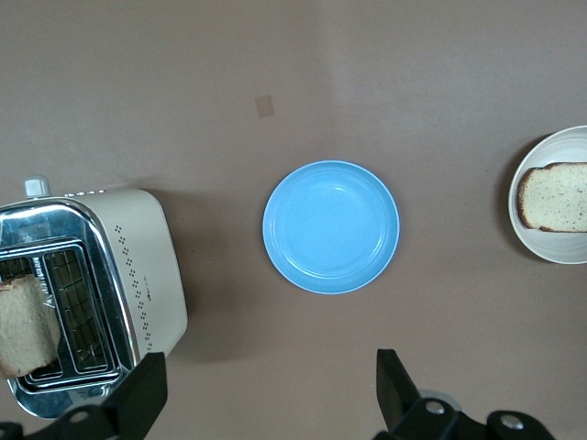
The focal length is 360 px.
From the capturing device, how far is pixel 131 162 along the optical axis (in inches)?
20.97

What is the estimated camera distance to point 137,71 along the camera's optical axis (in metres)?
0.511

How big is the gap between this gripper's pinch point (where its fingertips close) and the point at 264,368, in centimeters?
45.6

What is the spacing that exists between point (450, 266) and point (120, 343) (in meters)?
0.464

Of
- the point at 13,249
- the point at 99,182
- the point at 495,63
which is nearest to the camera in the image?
the point at 13,249

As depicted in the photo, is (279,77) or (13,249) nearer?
(13,249)

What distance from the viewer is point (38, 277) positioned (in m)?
0.373

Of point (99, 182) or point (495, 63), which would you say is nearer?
point (495, 63)

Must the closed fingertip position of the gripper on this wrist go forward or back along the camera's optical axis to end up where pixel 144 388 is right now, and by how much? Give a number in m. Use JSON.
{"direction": "back", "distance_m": 0.036}

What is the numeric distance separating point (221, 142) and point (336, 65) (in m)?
0.199

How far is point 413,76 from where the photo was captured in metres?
0.504

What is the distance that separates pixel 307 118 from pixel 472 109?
0.239 meters

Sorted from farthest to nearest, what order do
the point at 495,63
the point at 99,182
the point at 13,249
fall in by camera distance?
the point at 99,182 > the point at 495,63 > the point at 13,249

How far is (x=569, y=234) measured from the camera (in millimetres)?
526

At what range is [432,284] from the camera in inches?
21.74

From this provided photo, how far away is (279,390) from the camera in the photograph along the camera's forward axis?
1.930 ft

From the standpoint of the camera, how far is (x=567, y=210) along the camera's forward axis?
0.512 metres

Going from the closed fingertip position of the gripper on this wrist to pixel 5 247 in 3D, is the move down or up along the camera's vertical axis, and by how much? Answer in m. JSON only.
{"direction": "up", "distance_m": 0.037}

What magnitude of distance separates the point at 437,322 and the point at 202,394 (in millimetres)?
405

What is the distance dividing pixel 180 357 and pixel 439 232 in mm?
461

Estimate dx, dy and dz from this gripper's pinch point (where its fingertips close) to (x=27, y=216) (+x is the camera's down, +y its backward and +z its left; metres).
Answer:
(-0.070, -0.197, 0.265)

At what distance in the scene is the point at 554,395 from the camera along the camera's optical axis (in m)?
0.577

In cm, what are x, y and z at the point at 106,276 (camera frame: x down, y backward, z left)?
(5.6, -37.3, 20.1)

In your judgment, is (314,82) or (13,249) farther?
(314,82)

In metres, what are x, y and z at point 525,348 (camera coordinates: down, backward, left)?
(0.201, -0.566, -0.367)

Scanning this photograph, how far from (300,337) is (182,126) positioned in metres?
0.374

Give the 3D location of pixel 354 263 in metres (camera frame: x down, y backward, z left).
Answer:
(0.060, -0.540, -0.088)
